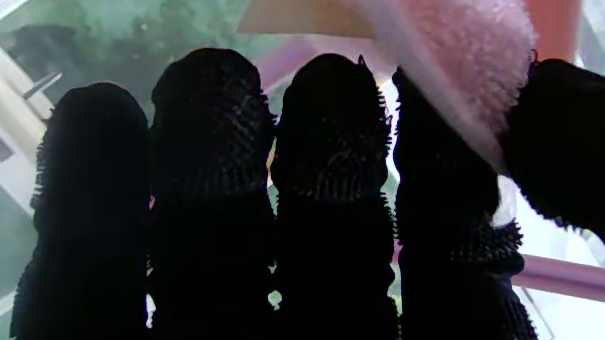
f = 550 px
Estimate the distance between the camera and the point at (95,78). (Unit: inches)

19.4

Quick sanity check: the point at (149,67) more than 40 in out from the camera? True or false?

false

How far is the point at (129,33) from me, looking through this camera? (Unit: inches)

18.8

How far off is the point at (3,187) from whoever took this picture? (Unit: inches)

20.8

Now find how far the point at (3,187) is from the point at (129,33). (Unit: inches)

7.3

